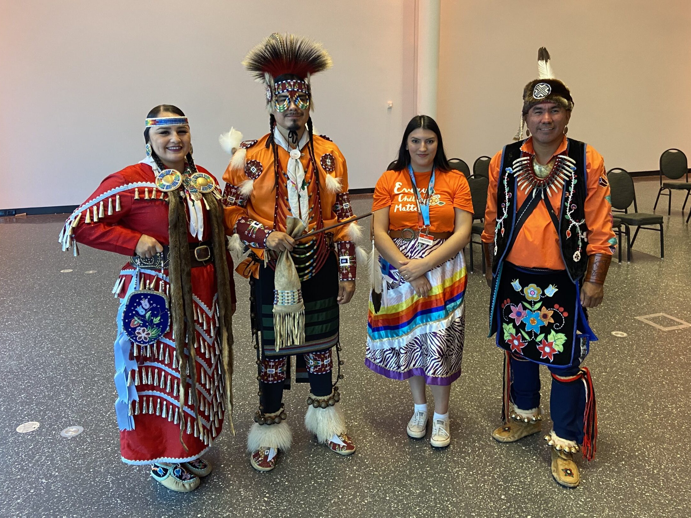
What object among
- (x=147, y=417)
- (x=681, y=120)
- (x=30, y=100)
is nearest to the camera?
(x=147, y=417)

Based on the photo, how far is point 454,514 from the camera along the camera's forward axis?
180 centimetres

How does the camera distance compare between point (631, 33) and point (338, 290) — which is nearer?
point (338, 290)

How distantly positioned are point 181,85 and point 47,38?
1813 mm

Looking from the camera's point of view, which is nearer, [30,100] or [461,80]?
[30,100]

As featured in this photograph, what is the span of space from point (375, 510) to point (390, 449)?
382mm

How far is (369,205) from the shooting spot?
8305mm

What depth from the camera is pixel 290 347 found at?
2.04m

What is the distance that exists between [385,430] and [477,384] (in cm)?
66

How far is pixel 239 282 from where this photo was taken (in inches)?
191

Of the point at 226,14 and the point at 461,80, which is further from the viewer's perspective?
the point at 461,80

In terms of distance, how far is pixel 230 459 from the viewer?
216 centimetres

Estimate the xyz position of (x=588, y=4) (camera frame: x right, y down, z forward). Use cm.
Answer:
(467, -490, 991)

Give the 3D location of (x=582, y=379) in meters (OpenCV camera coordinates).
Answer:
(0.88, 0.45, 1.92)

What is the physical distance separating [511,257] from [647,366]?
1.50 meters

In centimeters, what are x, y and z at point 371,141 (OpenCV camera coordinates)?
(46, -209, 919)

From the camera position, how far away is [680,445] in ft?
6.96

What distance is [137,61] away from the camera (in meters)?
7.70

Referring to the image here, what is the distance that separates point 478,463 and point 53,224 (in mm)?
7121

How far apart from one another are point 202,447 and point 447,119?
28.2 ft

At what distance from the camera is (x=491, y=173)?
202cm

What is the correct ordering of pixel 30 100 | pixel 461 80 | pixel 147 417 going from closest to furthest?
1. pixel 147 417
2. pixel 30 100
3. pixel 461 80

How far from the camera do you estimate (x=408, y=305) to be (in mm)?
2111
